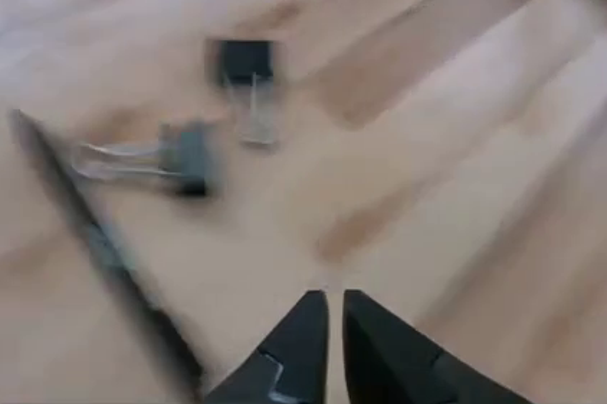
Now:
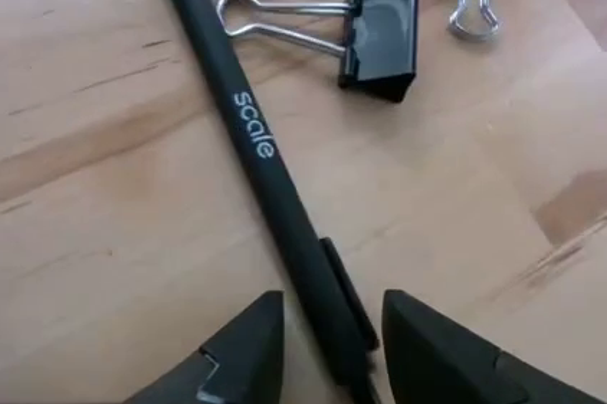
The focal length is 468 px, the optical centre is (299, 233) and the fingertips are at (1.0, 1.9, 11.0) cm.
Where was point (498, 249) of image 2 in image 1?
[291, 276]
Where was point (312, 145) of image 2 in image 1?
[158, 236]
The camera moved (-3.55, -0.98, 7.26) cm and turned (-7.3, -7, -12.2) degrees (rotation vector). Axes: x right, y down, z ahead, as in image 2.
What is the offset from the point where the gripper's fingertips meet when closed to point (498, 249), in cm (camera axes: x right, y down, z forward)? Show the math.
Match in image 1: (291, 276)
Lens distortion: small
With the camera's turn undone = (291, 276) rotated by (7.3, 7, 12.2) degrees = (345, 220)
Disparity in x = 345 - 498 = -153 px
Pixels from centre = 345 - 299 = 46 px
Depth = (focal length · move right - pixels from centre · move ahead) / disparity = (468 · (-3.55) - 46 · 7.26) / (-153) = (-1661.4 - 333.96) / (-153) = -1995.36 / (-153) = 13.0 cm
Right of the camera = (x - centre x) · depth / focal length = (498 - 299) · 13.0 / 468 = 5.5 cm
Down from the camera = (y - centre y) · depth / focal length = (249 - 233) · 13.0 / 468 = 0.4 cm
Offset = (right, down, depth) - fingertips = (5.5, 0.4, 13.0) - (1.0, 1.9, 11.0) = (4.5, -1.5, 2.0) cm
Between the fingers? no
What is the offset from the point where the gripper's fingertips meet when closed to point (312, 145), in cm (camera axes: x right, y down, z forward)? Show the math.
Match in image 1: (158, 236)
Lens distortion: small
With the camera's turn undone = (158, 236) rotated by (7.3, 7, 12.2) degrees = (226, 154)
Disparity in x = 226 - 312 = -86 px
Pixels from centre = 226 - 299 = -73 px
Depth = (focal length · move right - pixels from centre · move ahead) / disparity = (468 · (-3.55) - (-73) · 7.26) / (-86) = (-1661.4 - (-529.98)) / (-86) = -1131.42 / (-86) = 13.2 cm
Right of the camera = (x - centre x) · depth / focal length = (312 - 299) · 13.2 / 468 = 0.4 cm
Down from the camera = (y - centre y) · depth / focal length = (145 - 233) · 13.2 / 468 = -2.5 cm
Offset = (right, down, depth) - fingertips = (0.4, -2.5, 13.2) - (1.0, 1.9, 11.0) = (-0.6, -4.4, 2.2) cm
Between the fingers? no
